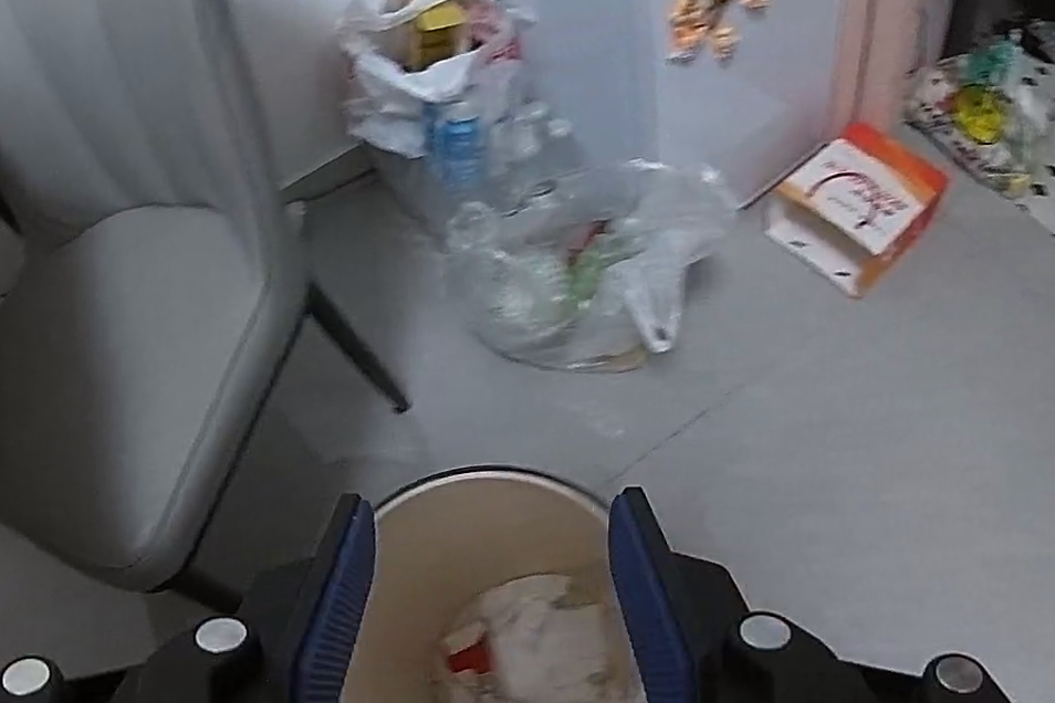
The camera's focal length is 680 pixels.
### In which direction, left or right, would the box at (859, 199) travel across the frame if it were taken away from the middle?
Right.

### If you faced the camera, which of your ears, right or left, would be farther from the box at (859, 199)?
Right.

